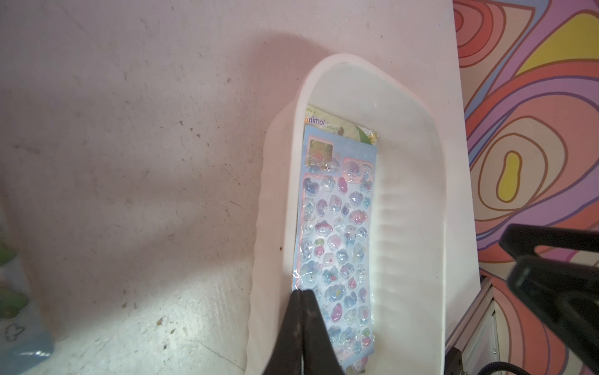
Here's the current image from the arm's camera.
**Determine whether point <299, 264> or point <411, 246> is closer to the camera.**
point <299, 264>

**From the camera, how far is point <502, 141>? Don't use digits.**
four hundred seven millimetres

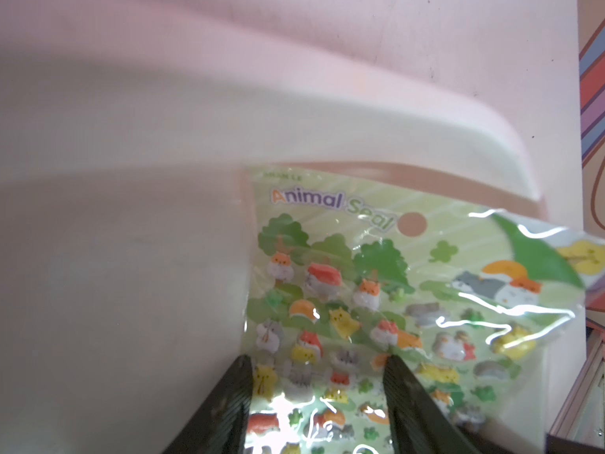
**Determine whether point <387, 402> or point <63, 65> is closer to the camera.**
point <63, 65>

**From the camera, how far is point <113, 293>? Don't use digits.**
seventy-seven millimetres

